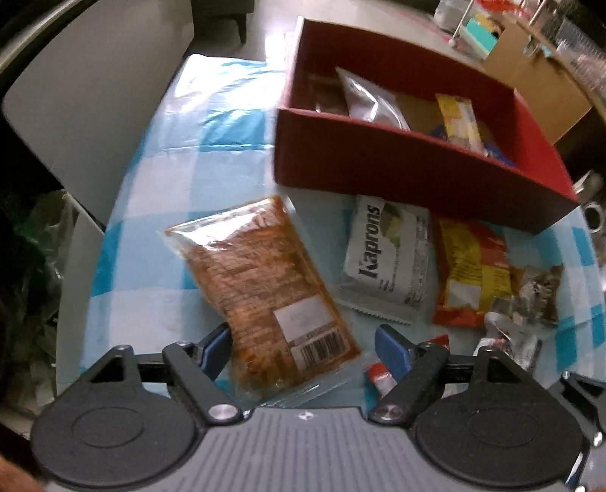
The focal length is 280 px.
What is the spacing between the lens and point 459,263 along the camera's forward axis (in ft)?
0.603

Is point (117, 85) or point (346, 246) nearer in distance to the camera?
point (346, 246)

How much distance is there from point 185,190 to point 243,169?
48mm

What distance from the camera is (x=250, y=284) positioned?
0.138 meters

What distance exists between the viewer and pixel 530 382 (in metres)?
0.060

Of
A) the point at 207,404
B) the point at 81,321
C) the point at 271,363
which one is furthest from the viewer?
the point at 81,321

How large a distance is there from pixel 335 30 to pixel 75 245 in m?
0.361

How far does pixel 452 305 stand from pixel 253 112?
23.4 cm

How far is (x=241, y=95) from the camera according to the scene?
0.791 ft

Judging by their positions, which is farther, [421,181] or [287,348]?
[421,181]

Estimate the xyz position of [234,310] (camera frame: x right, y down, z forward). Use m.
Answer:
(-0.035, 0.023, 0.133)

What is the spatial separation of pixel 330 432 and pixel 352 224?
14.7 centimetres

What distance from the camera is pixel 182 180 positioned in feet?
0.648

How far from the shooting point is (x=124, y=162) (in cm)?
34.7

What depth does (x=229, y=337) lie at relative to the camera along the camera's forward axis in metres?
0.126

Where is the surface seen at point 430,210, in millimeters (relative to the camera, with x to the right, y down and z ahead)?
(106, -44, 219)

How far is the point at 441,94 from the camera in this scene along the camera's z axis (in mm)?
269

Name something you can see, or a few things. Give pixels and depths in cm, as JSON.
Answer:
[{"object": "red box", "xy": [398, 167], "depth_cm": 17.9}, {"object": "white cabinet", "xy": [95, 95], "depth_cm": 22.8}, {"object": "yellow-red packet", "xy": [470, 265], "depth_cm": 18.3}]
